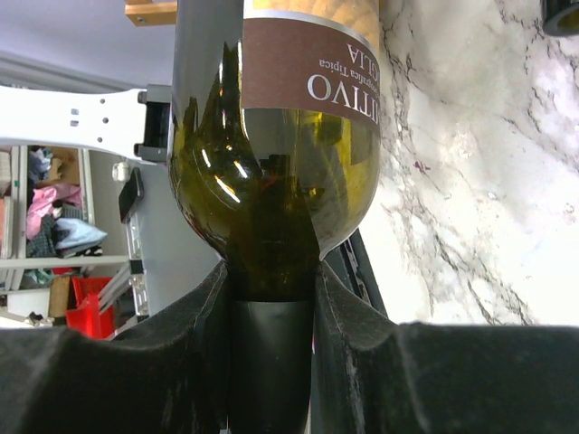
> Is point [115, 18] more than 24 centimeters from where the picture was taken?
Yes
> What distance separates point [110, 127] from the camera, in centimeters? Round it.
Its depth is about 31 centimeters.
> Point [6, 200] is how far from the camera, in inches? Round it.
I'd say 65 inches.
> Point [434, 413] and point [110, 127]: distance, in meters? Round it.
Just about 0.34 meters.
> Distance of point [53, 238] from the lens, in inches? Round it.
The depth is 67 inches.
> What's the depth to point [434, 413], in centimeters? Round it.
Looks like 3 centimeters.
